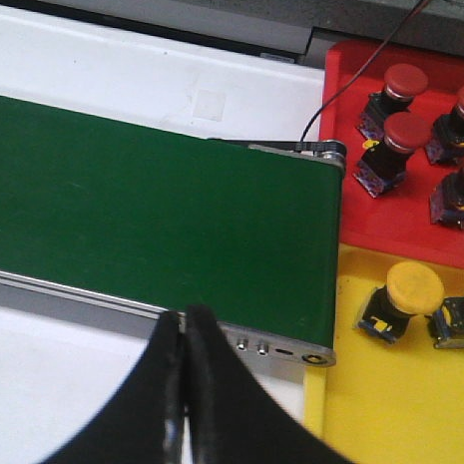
For the yellow button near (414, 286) and the yellow tray near (409, 401), the object closer to the fingertips of the gripper is the yellow button.
To line the red tray near (389, 224) up with the gripper, the robot's other arm would have to move it in this image to the left.
The yellow tray near (409, 401) is the target; the vertical direction the red tray near (389, 224) needs to travel in the image is down.
